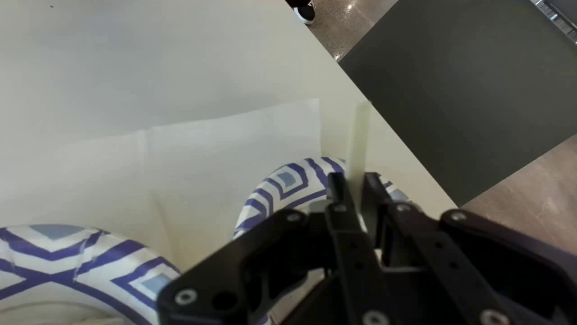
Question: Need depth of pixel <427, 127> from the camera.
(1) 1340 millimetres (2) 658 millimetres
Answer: 2

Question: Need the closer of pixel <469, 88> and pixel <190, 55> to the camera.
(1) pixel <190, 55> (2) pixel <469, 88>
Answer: 1

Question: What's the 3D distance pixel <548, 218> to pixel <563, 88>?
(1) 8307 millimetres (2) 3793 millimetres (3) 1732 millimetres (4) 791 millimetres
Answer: 3

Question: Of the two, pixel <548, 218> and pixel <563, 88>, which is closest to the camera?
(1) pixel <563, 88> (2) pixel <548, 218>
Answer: 1

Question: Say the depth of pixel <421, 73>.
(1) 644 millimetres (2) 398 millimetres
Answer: 1

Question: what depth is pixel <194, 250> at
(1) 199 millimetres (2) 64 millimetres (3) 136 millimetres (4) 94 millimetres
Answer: 1

